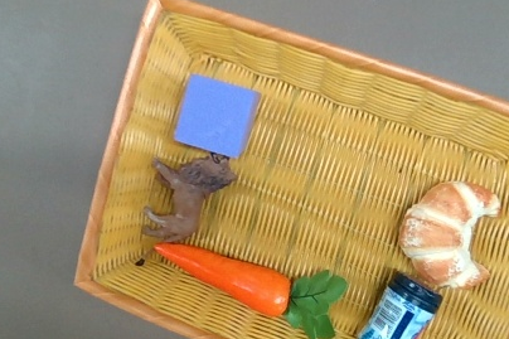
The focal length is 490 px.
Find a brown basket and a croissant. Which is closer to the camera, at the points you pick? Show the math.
Brown basket: pixel (355, 134), depth ≈ 47.5 cm
Croissant: pixel (440, 223), depth ≈ 42.6 cm
Depths: 42.6 < 47.5
Answer: croissant
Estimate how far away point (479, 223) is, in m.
0.458
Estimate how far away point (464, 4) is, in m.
0.462
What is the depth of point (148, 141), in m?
0.478
